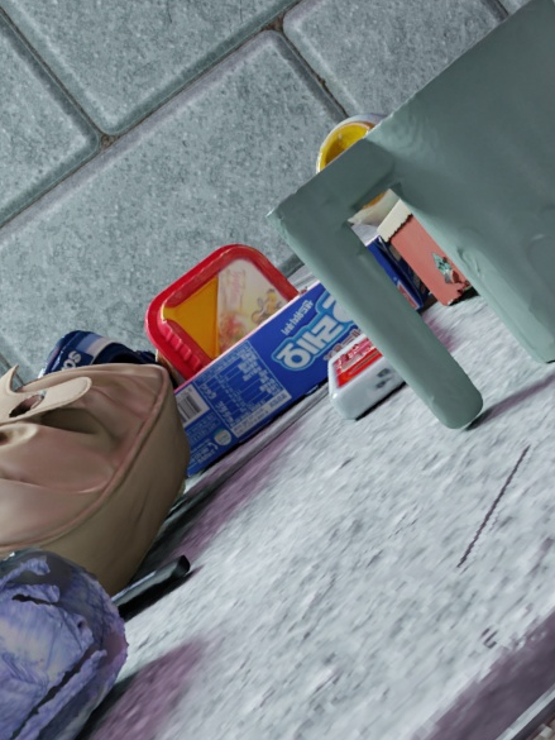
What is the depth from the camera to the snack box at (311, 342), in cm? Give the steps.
Edges: (187, 435), (406, 267)
Physical span parallel to the image plane ≈ 18.6 cm
Span in pixels = √((406 - 187)² + (435 - 267)²) = 276 px
Focal length ≈ 1160 px
Distance from the camera = focal length × physical span / span in pixels = 1160 × 18.6 / 276 = 78.2 cm
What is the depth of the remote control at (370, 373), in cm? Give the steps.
Edges: (333, 404), (387, 360)
Physical span parallel to the image plane ≈ 3.8 cm
Span in pixels = √((387 - 333)² + (404 - 360)²) = 70 px
Distance from the camera = focal length × physical span / span in pixels = 1160 × 3.8 / 70 = 63.0 cm
